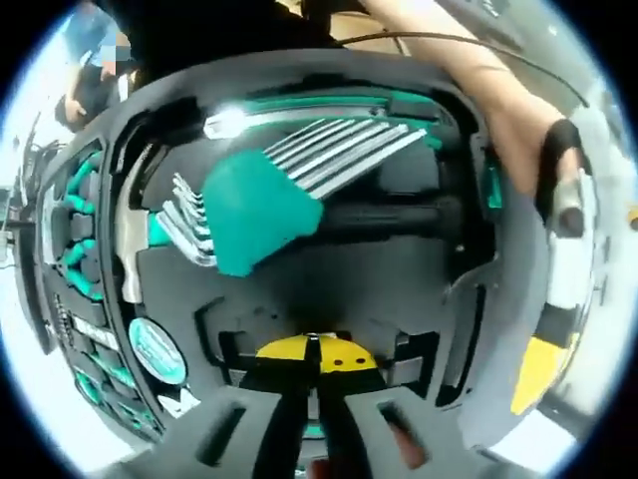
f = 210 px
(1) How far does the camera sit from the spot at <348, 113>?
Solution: 9.8 cm
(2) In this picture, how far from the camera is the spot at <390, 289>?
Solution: 10.1 cm
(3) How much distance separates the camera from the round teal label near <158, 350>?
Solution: 9.7 cm
